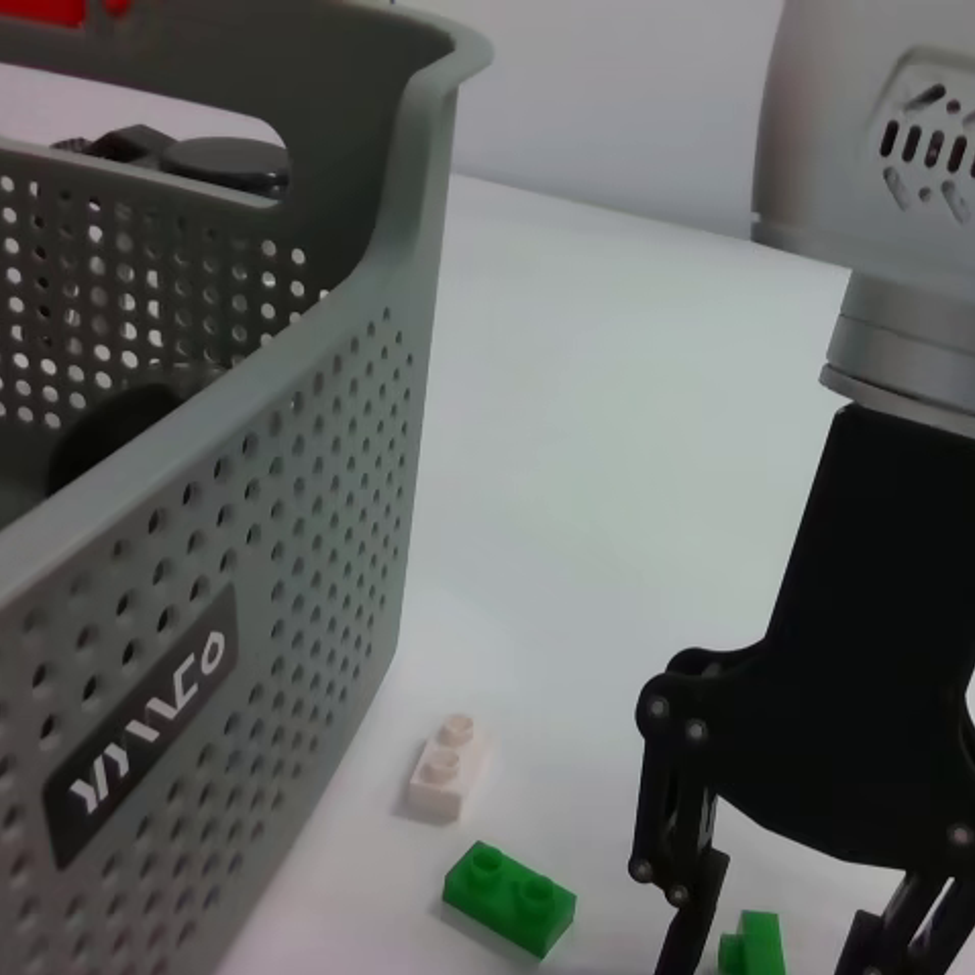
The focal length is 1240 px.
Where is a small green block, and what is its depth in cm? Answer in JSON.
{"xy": [749, 947], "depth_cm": 30.4}
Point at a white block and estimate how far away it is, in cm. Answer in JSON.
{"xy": [443, 772], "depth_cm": 34.6}
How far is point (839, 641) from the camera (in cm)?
23.8
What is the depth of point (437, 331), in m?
0.620
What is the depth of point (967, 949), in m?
0.332
